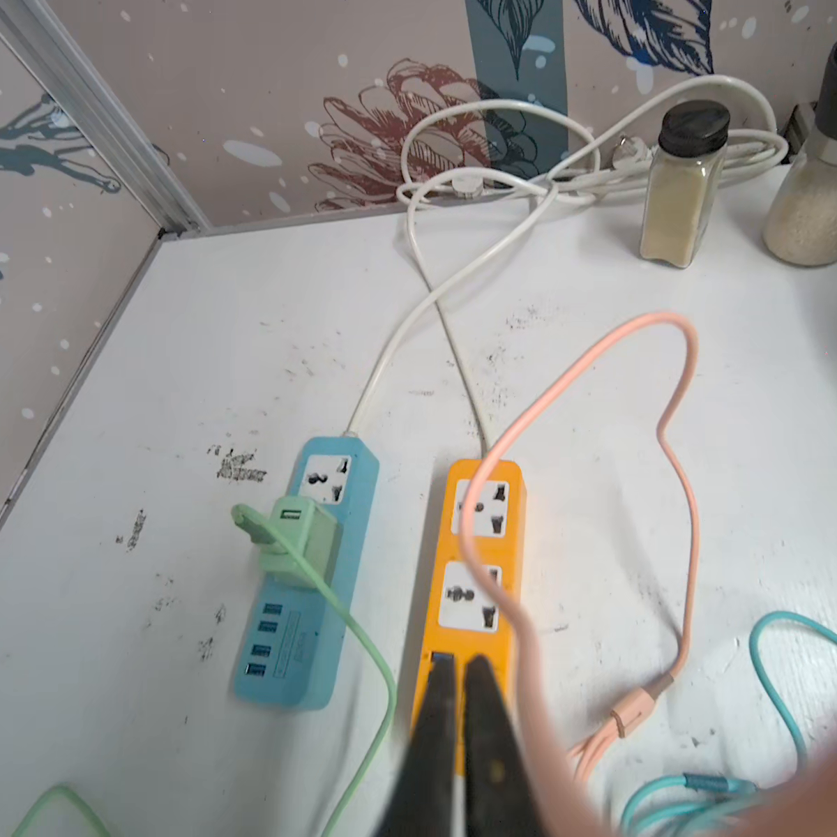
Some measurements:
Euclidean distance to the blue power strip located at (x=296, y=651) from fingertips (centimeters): 21.6
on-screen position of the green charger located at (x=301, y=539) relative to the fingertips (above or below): above
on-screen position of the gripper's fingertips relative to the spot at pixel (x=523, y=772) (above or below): above
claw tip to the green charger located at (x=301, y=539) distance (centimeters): 18.4
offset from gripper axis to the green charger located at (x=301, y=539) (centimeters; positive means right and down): [-8.5, 8.8]
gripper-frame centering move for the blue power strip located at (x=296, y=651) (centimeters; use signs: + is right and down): [-9.3, 15.3]
